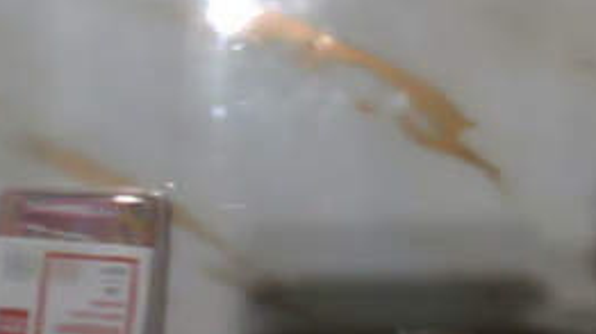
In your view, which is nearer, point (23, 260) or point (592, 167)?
point (23, 260)

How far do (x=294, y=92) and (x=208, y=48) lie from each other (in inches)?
1.25

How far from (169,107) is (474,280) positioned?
0.379 ft

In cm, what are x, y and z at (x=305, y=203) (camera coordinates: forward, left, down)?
(34.0, -0.3, 1.2)

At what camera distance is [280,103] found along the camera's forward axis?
0.337 metres

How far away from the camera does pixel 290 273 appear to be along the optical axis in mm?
341

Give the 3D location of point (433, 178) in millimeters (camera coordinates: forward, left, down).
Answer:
(341, -45, 4)

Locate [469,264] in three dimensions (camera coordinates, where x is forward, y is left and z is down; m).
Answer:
(0.343, -0.056, 0.032)

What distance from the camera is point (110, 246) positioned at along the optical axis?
1.027 ft

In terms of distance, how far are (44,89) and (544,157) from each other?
0.545ft

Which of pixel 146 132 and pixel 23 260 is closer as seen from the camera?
pixel 23 260

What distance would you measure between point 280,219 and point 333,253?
2.1cm

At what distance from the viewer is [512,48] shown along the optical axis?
34.0 centimetres

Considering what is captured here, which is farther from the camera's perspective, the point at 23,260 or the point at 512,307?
the point at 512,307

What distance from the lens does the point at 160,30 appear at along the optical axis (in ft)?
1.096

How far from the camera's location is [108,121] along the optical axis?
0.335 metres

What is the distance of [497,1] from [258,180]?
98mm

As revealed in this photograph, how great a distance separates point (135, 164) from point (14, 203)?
0.139ft

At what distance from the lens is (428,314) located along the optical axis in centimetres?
34.3

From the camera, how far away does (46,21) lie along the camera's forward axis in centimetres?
33.2

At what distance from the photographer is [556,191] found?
343 millimetres
